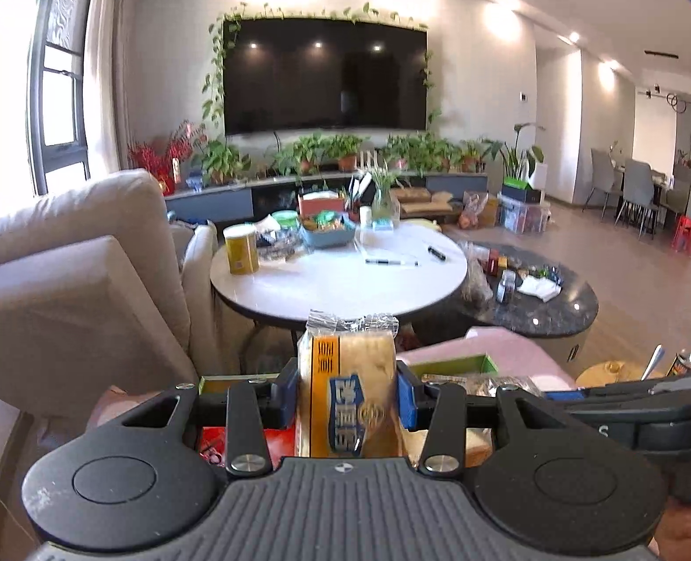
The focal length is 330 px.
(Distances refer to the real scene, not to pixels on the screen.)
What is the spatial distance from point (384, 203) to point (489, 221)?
1686mm

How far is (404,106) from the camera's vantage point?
234.3cm

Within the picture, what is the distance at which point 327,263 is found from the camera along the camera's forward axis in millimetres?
904

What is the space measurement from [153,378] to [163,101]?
2.145m

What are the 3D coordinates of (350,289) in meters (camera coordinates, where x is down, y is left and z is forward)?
(0.022, -0.011, 0.769)

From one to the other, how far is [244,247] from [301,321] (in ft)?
0.949

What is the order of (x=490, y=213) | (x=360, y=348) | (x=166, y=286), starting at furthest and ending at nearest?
(x=490, y=213) → (x=166, y=286) → (x=360, y=348)

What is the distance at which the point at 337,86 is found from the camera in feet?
6.983

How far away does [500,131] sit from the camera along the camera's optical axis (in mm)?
2707

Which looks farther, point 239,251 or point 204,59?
point 204,59

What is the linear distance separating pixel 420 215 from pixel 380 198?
3.515ft

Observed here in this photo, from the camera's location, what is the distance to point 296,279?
2.683 ft

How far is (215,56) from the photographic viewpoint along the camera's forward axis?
176.5 cm

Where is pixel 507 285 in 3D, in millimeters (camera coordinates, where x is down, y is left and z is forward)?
(11, -446, 834)

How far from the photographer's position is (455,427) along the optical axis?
0.241ft

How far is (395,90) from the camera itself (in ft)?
7.418

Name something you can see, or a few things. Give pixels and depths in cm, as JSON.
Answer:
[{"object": "bread pack", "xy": [349, 392], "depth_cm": 12.1}]
